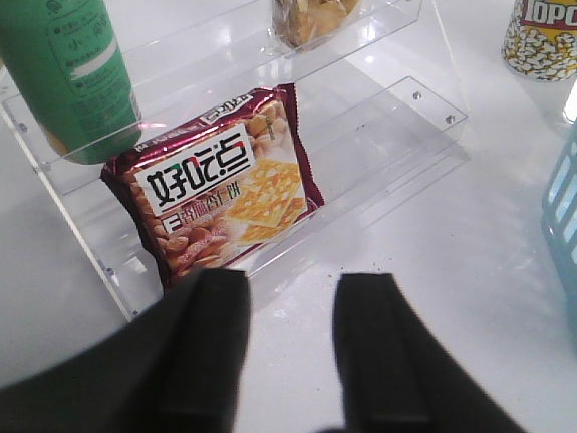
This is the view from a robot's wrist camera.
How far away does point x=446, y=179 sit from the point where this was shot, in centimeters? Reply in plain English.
Along the camera's viewing axis, point x=446, y=179 is 46.1 centimetres out.

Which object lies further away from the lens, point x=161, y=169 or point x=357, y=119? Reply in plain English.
Of the two, point x=161, y=169 and point x=357, y=119, the farther is point x=357, y=119.

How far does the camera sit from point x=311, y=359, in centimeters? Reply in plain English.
The range from the camera to point x=311, y=359 is 36.6 centimetres.

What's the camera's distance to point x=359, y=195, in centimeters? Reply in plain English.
Looking through the camera, point x=359, y=195 is about 45.3 centimetres away.

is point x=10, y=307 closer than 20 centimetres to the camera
no

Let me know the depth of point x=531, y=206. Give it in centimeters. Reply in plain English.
Point x=531, y=206 lies at roughly 44.1 centimetres from the camera.

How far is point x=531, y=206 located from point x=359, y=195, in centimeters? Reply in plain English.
The straight-line distance between point x=531, y=206 and point x=359, y=195 is 15.3 centimetres.

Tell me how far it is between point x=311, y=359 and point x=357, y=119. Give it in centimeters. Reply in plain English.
The segment joining point x=311, y=359 and point x=357, y=119 has a length of 25.8 centimetres.

